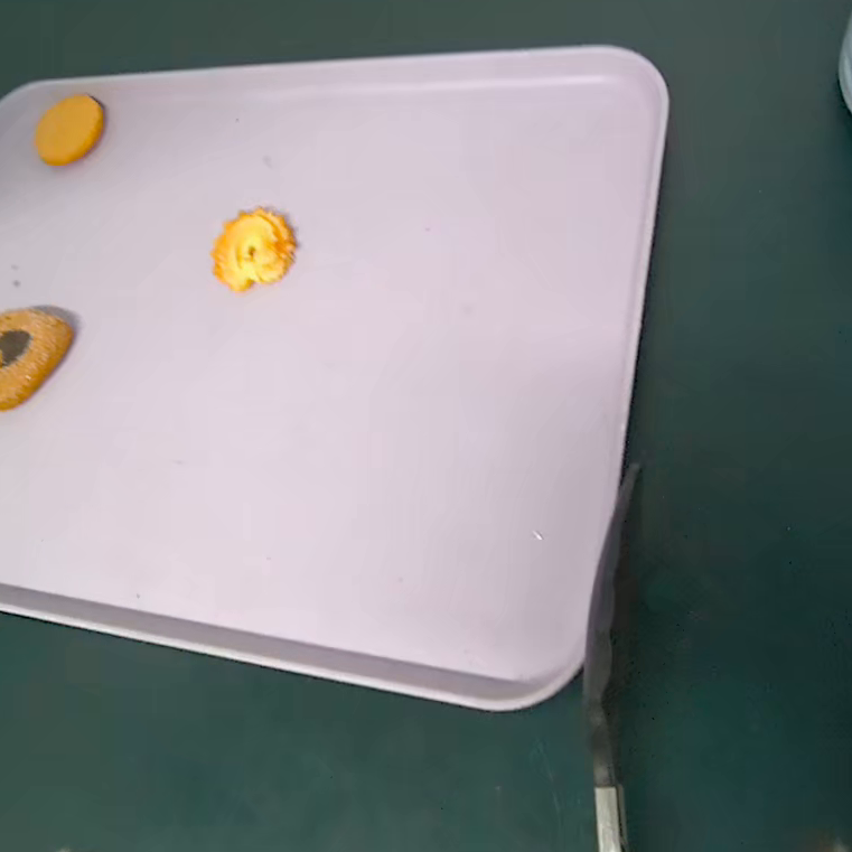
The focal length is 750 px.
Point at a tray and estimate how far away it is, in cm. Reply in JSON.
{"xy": [300, 474], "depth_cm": 30.8}
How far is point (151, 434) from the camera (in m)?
0.335
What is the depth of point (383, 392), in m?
0.312
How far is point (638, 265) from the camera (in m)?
0.302
